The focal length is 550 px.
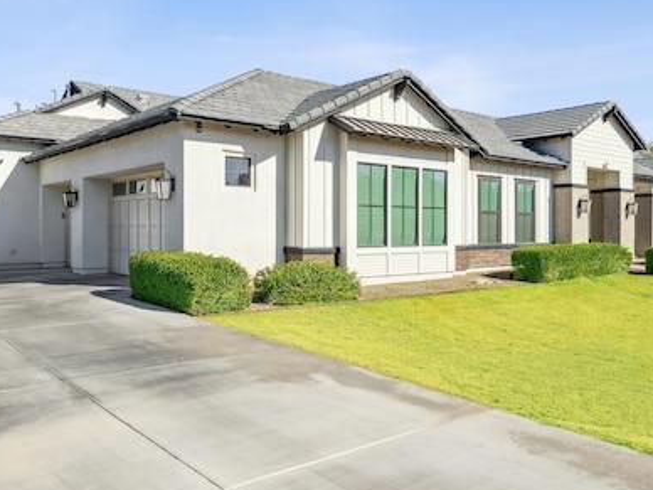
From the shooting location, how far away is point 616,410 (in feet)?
21.2

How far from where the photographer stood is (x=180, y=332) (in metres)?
8.94

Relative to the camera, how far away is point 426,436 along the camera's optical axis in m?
4.80

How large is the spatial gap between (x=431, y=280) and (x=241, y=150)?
6.46 m

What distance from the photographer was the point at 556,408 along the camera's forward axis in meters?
6.21

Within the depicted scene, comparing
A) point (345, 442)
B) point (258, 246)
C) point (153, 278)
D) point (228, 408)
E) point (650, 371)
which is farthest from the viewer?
point (258, 246)

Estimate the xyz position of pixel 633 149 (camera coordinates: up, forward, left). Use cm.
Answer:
(420, 2328, -1347)

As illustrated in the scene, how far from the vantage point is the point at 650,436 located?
535 cm

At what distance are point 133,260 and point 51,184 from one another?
9.43m

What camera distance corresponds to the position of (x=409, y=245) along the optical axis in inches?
599

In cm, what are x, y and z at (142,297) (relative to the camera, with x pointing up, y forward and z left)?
(-109, 1192, 387)

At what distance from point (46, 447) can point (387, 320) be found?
24.5ft

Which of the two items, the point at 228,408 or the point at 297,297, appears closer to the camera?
the point at 228,408

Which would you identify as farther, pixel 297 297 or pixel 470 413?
pixel 297 297

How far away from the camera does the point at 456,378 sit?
7.44m

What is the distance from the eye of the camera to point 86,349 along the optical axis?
787cm

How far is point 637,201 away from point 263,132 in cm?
1986

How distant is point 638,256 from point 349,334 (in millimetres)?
20650

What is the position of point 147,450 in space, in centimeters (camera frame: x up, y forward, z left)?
(-163, 454, 142)

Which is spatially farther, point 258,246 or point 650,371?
point 258,246

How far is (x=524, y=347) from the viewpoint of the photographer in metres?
10.1

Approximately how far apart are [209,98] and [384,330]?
7116 mm

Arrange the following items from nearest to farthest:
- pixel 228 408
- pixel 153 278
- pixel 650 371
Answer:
pixel 228 408
pixel 650 371
pixel 153 278
